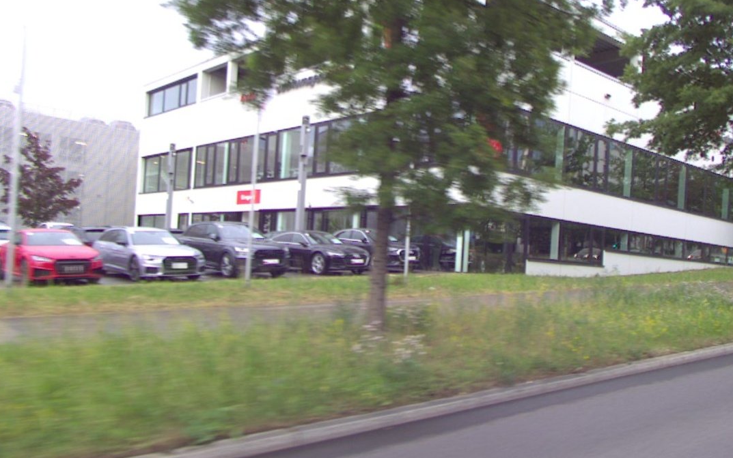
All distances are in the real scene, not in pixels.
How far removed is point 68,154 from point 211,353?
5611cm

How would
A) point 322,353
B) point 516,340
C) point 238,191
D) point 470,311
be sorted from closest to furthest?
point 322,353 → point 516,340 → point 470,311 → point 238,191

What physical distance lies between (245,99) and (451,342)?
382 centimetres

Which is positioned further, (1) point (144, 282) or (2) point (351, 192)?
(1) point (144, 282)

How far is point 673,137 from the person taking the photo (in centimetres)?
1772

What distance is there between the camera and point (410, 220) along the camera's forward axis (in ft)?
25.6

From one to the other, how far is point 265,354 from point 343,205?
201cm

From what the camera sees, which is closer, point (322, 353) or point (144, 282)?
point (322, 353)

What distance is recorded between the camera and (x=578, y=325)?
9.75 meters

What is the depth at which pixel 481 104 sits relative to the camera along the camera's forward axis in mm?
7340

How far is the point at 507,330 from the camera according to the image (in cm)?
950

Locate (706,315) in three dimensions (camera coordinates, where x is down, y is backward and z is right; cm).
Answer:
(156, -1275, 635)

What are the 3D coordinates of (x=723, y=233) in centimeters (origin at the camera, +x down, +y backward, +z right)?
(24, -4008, 2091)

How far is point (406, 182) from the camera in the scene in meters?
7.21

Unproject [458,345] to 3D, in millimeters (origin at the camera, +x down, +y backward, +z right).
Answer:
(1431, -8645, 1170)

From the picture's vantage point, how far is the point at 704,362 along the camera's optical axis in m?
9.74

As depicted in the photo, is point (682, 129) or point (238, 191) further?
point (238, 191)

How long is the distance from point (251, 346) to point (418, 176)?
98.4 inches

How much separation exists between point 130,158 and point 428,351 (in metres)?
56.9

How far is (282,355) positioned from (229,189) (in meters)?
32.3

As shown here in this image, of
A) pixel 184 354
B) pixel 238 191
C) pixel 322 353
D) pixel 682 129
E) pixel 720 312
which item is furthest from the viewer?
pixel 238 191

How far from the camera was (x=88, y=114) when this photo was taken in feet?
190

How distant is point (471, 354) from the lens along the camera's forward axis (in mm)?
7624
